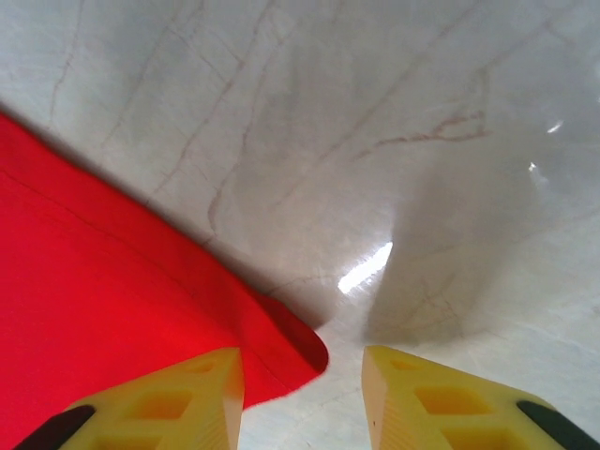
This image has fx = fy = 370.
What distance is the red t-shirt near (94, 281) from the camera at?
Maybe 0.102 m.

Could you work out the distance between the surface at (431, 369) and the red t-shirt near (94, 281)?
I'd say 0.089 m.

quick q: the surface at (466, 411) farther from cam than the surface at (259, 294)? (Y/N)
N

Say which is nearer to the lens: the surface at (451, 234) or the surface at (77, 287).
Pretty sure it's the surface at (451, 234).

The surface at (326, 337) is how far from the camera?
Maybe 0.099 m.

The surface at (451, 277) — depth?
It's about 0.077 m away.

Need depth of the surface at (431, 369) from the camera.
It's about 0.074 m away.

